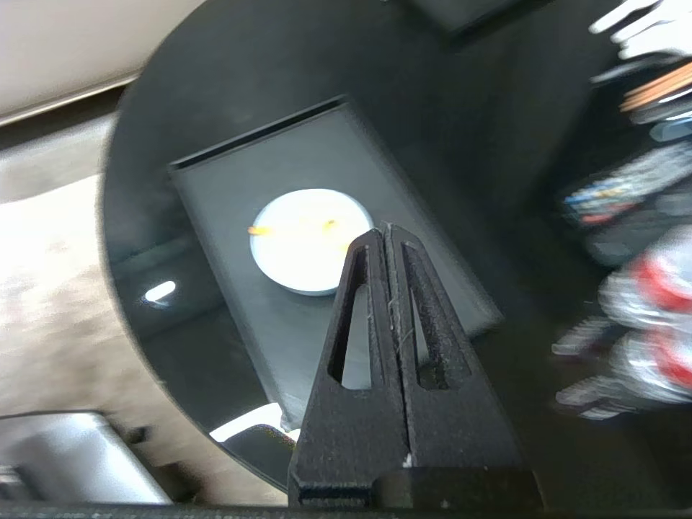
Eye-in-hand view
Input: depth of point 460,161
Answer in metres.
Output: 0.603m from the camera.
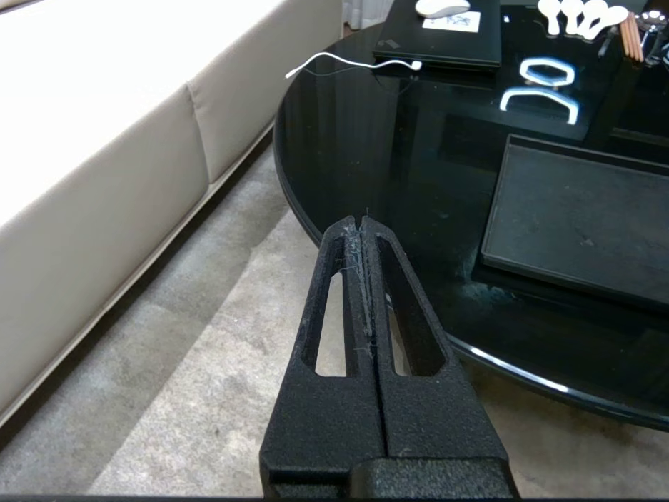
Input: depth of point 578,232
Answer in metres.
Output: 0.525m from the camera.
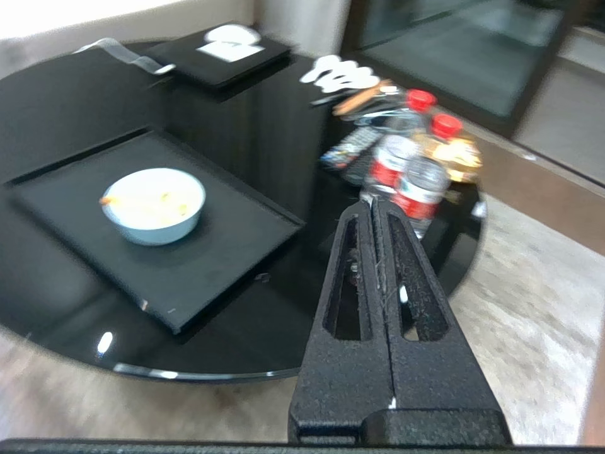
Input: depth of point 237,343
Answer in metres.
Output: 0.476m from the camera.
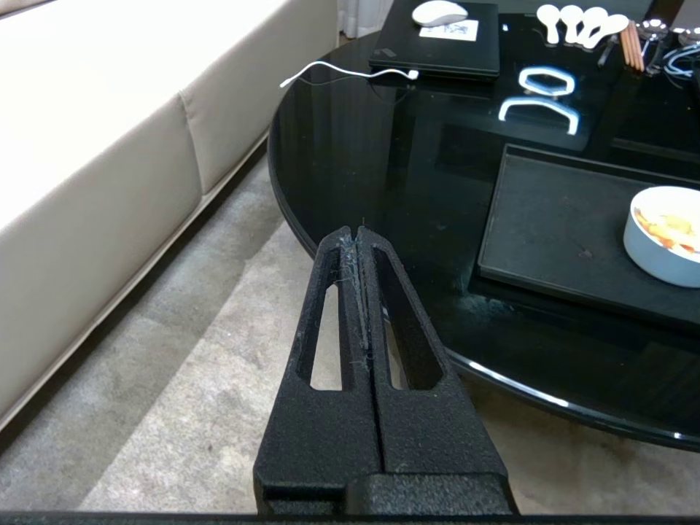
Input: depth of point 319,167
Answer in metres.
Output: 0.638m from the camera.
